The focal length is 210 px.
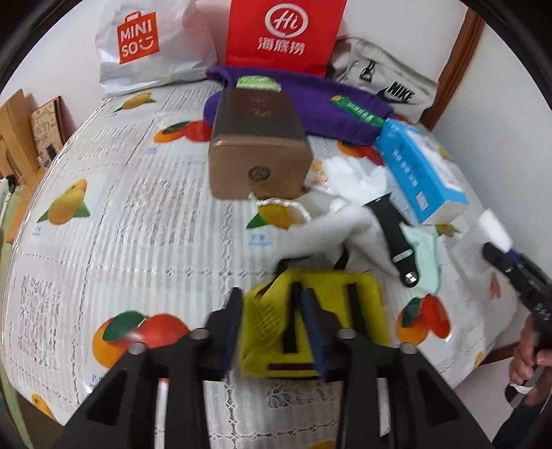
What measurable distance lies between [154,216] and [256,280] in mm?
104

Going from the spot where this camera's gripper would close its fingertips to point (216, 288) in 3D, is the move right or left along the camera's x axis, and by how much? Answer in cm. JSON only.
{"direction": "left", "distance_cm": 4.0}

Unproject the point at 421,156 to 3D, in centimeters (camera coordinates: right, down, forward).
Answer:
(19.1, -10.7, 20.7)

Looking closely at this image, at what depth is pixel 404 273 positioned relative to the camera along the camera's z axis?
171 mm

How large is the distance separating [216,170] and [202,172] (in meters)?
0.052

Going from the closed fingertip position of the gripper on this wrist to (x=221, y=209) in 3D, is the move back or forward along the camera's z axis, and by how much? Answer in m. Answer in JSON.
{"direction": "forward", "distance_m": 0.049}

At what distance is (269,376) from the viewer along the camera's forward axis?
10.5cm

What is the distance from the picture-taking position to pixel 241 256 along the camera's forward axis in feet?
0.524

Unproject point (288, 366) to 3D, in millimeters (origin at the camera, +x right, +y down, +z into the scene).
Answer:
(9, 72, 106)

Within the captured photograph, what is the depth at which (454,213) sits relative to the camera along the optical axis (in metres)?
0.209

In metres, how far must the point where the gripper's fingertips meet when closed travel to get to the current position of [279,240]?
0.055

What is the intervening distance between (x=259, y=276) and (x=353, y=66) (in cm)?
52.3

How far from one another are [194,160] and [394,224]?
21.3cm

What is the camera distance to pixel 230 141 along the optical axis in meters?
0.137

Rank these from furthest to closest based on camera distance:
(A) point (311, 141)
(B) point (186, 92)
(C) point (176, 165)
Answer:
1. (B) point (186, 92)
2. (A) point (311, 141)
3. (C) point (176, 165)

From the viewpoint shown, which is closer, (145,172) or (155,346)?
(155,346)

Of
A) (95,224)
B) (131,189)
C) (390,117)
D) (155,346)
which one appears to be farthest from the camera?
(390,117)

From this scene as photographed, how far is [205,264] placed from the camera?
0.151 metres

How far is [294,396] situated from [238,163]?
0.173 metres

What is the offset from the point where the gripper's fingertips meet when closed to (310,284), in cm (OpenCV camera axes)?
(2.6, -0.4, 1.1)

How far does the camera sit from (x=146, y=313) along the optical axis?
0.407 ft

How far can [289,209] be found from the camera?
192mm

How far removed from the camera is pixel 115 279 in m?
0.129

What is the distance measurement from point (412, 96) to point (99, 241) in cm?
68.9

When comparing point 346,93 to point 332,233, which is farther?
point 346,93

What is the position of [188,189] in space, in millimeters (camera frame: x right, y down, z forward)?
(-78, -48, 183)

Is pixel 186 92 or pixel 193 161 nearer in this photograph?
pixel 193 161
